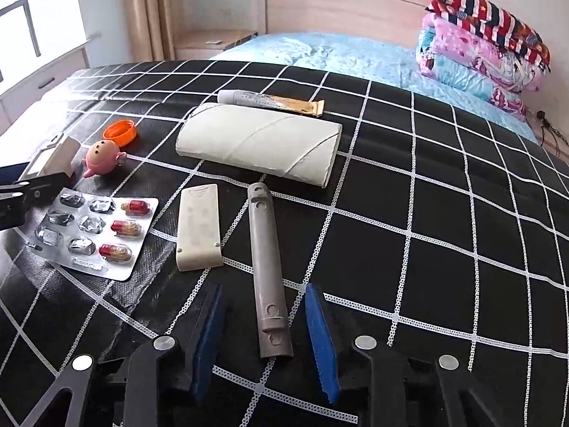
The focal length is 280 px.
If the camera had to dodge the pill blister pack, which way should it dodge, right or left?
right

If you listed the objects in the order a Hebrew reader scans a line, which comes first, the pill blister pack or the grey tube at (269, 269)?
the grey tube

Which side of the orange cap at (119, 131), right or left from the camera's view, is nearer to the squeezed tube at (271, 102) for a hand to reach in?
right

If a vertical line is drawn on the image halfway between the orange cap at (119, 131) and the cardboard roll, is the orange cap at (119, 131) to its left or right?
left

